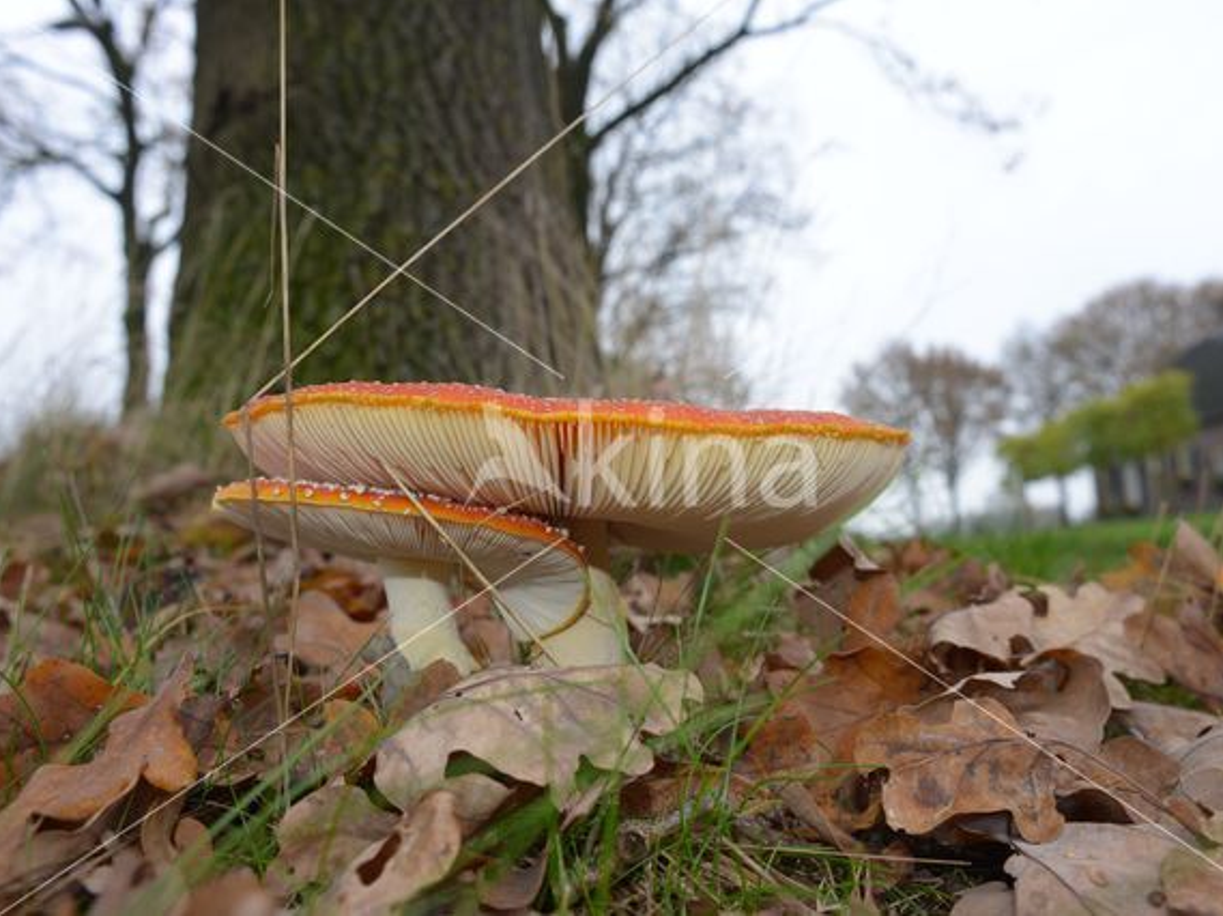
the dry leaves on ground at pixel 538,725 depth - 26.1cm.
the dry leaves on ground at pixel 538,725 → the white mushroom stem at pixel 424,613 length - 8.1cm.
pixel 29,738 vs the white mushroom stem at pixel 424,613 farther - The white mushroom stem at pixel 424,613.
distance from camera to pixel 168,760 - 25.4cm.
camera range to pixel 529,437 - 28.0cm.
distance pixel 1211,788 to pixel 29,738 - 27.9cm.
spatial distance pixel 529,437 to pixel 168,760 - 10.7cm.
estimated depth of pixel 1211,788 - 27.1cm.
